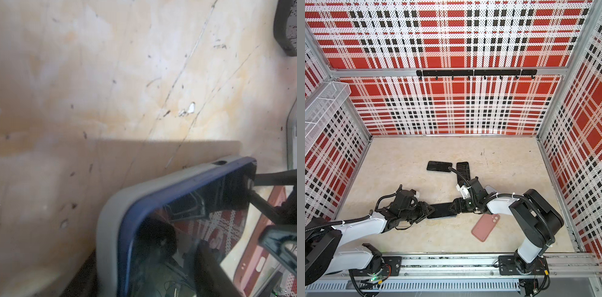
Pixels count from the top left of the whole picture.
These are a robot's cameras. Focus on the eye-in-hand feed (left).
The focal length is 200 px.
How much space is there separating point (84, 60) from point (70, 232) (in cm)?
6.4

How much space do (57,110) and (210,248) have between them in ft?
0.37

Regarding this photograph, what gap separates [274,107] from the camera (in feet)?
0.73

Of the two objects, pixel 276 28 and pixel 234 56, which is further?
pixel 276 28

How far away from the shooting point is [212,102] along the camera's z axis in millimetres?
137

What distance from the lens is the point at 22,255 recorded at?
75 mm

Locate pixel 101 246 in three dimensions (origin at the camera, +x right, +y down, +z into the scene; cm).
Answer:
(-1.7, 3.3, 7.5)

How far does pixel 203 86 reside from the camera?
125 mm

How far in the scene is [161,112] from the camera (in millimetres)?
106

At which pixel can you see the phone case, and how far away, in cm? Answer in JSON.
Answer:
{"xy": [106, 245], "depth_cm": 7.3}

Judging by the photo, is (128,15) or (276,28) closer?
(128,15)

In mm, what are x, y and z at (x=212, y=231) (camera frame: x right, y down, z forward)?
(40, 48, 127)

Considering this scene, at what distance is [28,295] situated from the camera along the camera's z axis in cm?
8.0

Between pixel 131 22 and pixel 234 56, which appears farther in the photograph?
pixel 234 56

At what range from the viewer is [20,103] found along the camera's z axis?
0.208 ft

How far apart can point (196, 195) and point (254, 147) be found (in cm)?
13.9

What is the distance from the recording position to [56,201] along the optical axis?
0.08 m
